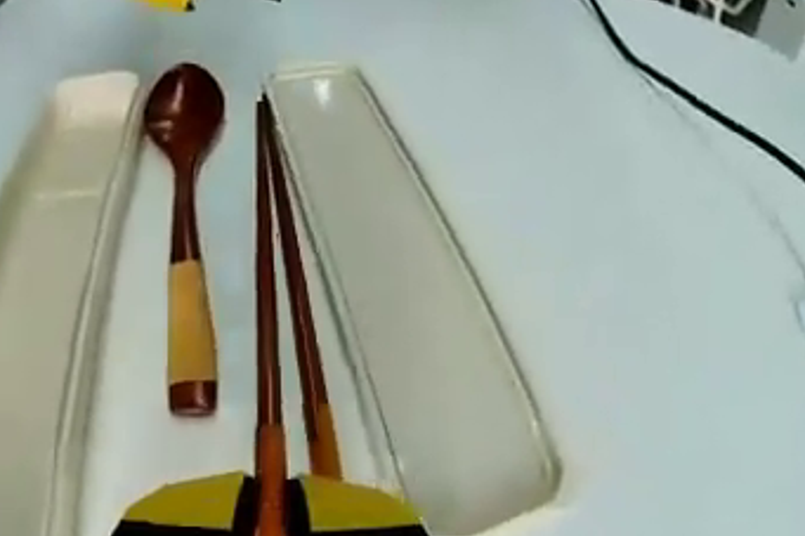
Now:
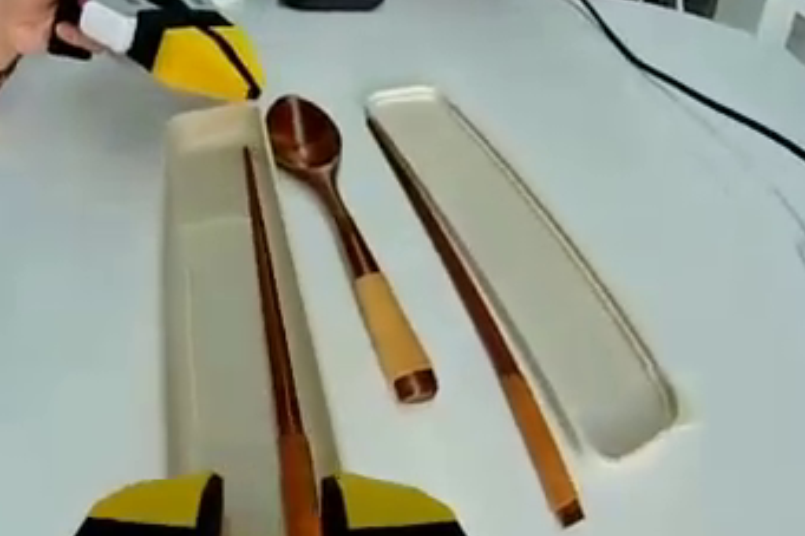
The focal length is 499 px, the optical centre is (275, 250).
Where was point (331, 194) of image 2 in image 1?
[186, 173]
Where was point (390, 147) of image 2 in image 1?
[273, 126]
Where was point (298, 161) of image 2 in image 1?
[164, 135]
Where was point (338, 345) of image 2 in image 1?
[133, 337]
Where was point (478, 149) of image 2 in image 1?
[387, 134]
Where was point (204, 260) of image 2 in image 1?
[45, 231]
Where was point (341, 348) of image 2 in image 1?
[135, 340]
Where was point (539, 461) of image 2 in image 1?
hidden
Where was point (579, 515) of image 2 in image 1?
out of view
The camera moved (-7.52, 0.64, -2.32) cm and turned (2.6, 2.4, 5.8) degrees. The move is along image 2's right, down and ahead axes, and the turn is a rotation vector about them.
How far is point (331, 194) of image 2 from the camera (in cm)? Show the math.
Same point in image 1: (186, 173)
Lens distortion: small
Without the rotation = (186, 173) rotated by (-2.6, -2.4, -5.8) degrees = (159, 206)
Disparity in x = 159 - 331 = -172 px
Pixels from centre = 159 - 275 = -116 px
Depth = (focal length * move right - pixels from centre * move ahead) / disparity = (499 * (-7.52) - (-116) * (-2.32)) / (-172) = (-3752.48 - 269.12) / (-172) = -4021.6 / (-172) = 23.4 cm
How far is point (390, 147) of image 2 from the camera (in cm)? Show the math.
Same point in image 1: (273, 126)
Lens distortion: small
Without the rotation = (273, 126) rotated by (-2.6, -2.4, -5.8) degrees = (241, 151)
Disparity in x = 241 - 390 = -149 px
Pixels from centre = 241 - 275 = -34 px
Depth = (focal length * move right - pixels from centre * move ahead) / disparity = (499 * (-7.52) - (-34) * (-2.32)) / (-149) = (-3752.48 - 78.88) / (-149) = -3831.36 / (-149) = 25.7 cm
